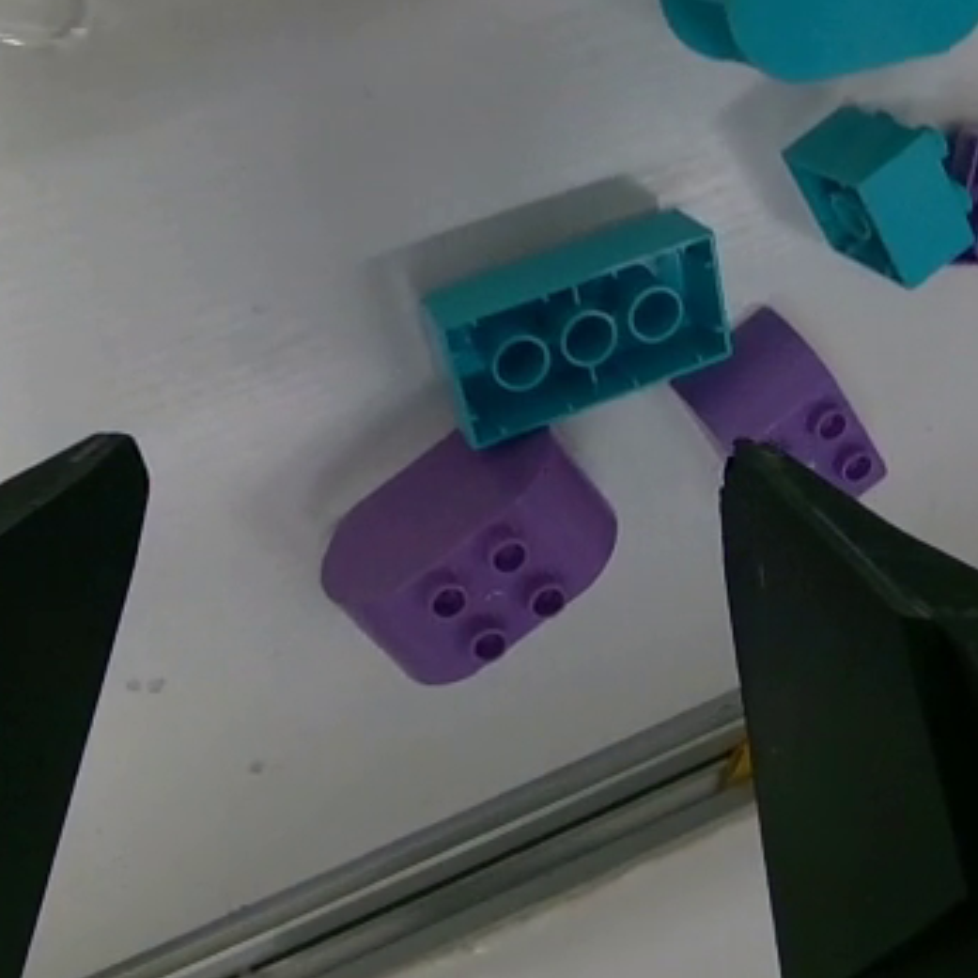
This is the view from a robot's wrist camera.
<question>If the purple brick at (474,545) were slid to the small teal brick at (551,333), which way would it move in the image, down or up?
Options: down | up</question>
<answer>up</answer>
<question>Based on the image, is the purple brick at (474,545) less than 4 cm across?
Options: Yes | No</question>
<answer>No</answer>
